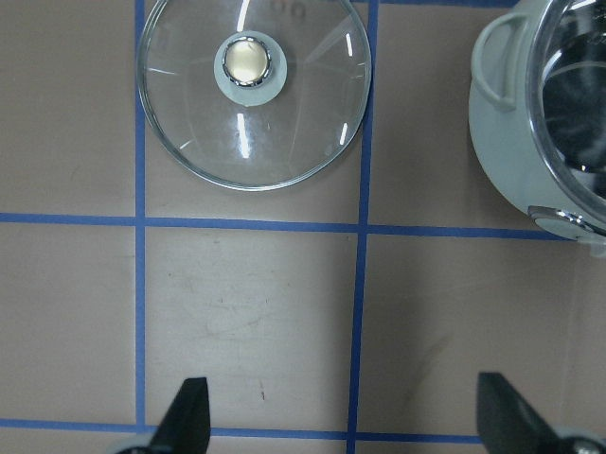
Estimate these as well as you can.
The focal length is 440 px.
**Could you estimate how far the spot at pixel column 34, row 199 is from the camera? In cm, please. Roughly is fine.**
about 47 cm

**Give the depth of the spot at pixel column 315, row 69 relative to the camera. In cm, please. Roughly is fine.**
about 45 cm

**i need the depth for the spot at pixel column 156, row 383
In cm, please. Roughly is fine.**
about 49 cm

